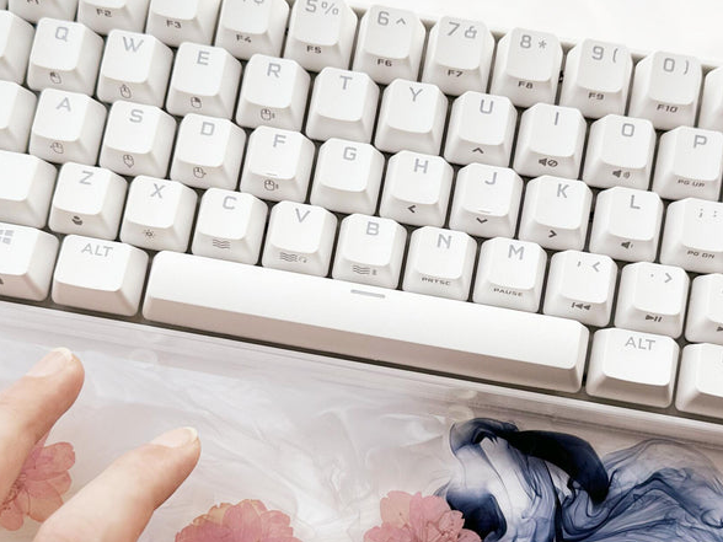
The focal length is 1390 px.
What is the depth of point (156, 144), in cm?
36.8
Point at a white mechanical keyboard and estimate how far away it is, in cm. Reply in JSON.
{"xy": [438, 193], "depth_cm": 36.8}
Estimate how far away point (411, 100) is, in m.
0.374
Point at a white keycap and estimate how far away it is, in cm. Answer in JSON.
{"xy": [369, 321], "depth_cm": 36.4}
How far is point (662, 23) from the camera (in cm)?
42.8
